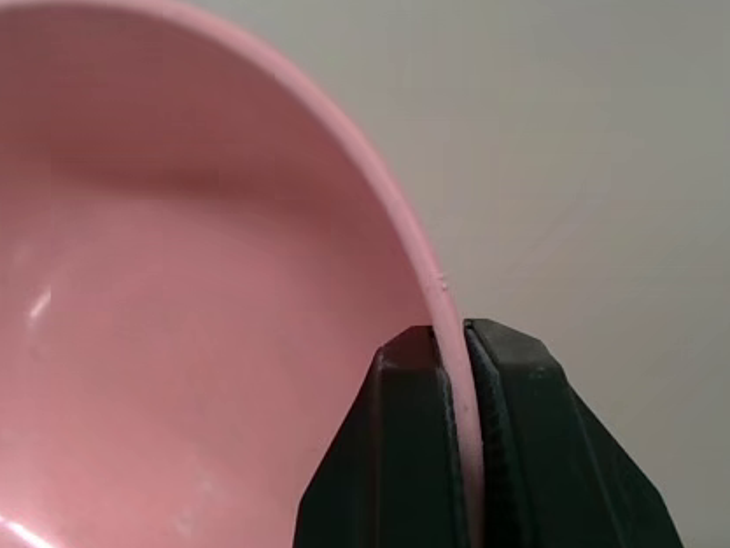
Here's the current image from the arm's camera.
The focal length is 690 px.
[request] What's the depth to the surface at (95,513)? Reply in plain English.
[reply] The surface at (95,513) has a depth from the camera of 5.5 in.
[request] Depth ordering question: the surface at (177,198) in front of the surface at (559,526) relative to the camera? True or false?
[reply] False.
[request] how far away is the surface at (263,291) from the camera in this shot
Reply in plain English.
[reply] The distance from the camera to the surface at (263,291) comes out to 5.0 in.
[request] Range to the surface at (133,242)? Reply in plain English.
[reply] Measured from the camera, the surface at (133,242) is 5.4 in away.
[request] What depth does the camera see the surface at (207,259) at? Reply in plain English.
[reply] The distance between the lens and the surface at (207,259) is 5.2 in.
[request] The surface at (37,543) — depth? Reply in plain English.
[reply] In camera coordinates, the surface at (37,543) has a depth of 5.5 in.
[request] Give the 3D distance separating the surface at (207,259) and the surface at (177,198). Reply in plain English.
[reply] The real-world distance between the surface at (207,259) and the surface at (177,198) is approximately 0.5 in.
